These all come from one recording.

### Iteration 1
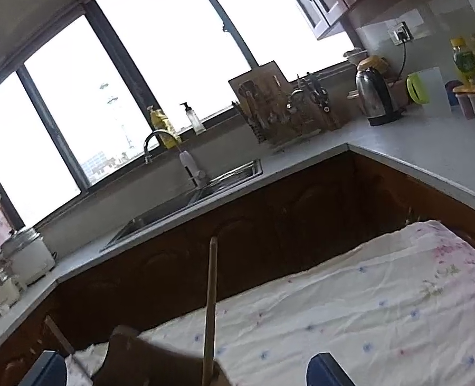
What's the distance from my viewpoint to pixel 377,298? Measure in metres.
approximately 0.40 m
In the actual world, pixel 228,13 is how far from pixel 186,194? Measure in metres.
approximately 1.13 m

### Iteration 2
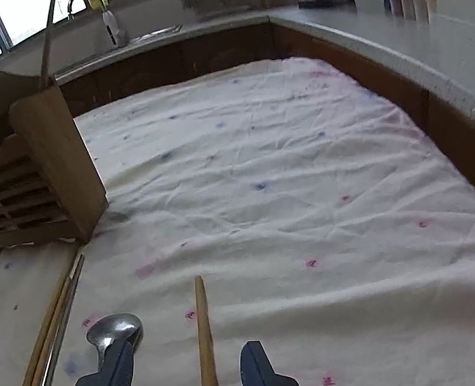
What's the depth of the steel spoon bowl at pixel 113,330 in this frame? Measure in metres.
approximately 0.18 m
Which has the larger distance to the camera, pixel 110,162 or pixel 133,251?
pixel 110,162
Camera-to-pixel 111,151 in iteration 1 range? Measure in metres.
approximately 1.95 m

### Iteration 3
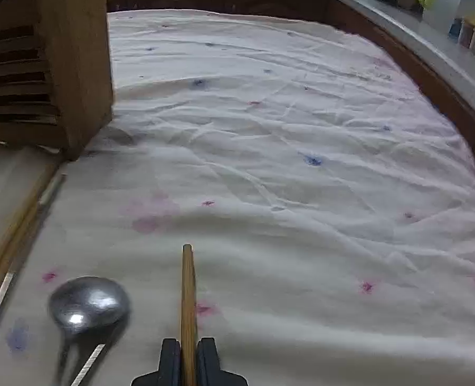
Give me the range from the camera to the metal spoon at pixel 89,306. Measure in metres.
approximately 0.12 m
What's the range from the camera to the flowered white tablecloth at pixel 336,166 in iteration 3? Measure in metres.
approximately 0.21 m
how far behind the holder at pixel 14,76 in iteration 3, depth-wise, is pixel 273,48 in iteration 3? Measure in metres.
approximately 0.23 m
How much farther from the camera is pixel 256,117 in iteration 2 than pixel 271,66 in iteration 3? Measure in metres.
0.06 m
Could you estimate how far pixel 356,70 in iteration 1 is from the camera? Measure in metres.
approximately 1.64 m
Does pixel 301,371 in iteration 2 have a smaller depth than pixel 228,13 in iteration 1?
yes
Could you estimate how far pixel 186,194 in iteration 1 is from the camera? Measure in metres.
approximately 1.71 m
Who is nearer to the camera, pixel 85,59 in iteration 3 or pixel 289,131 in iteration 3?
pixel 85,59 in iteration 3
